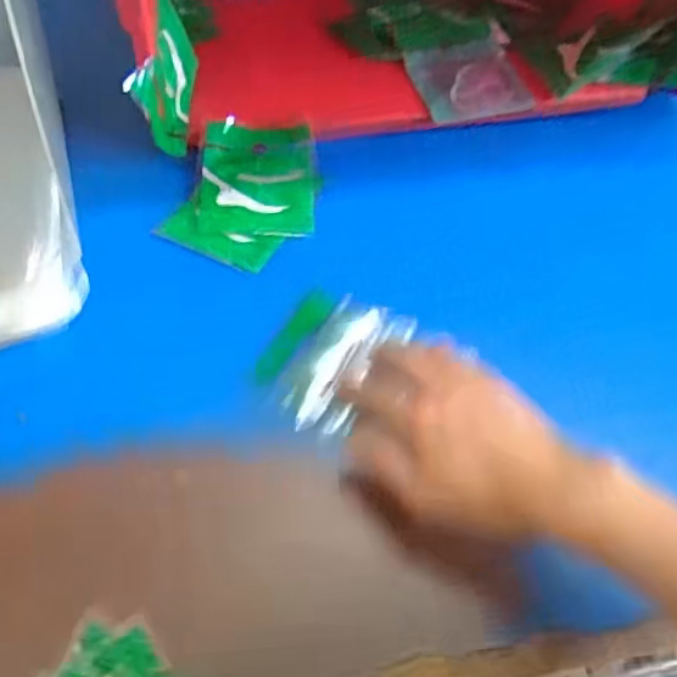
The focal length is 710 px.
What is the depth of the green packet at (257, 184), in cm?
64.2
